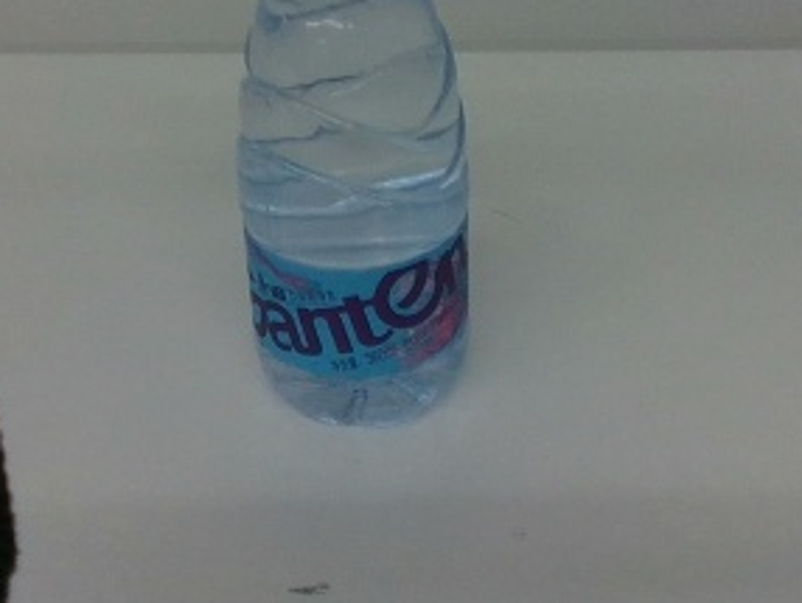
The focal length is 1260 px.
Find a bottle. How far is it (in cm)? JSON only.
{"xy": [354, 183], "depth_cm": 31.8}
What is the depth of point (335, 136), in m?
0.31
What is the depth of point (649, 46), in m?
0.63
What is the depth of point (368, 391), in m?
0.35
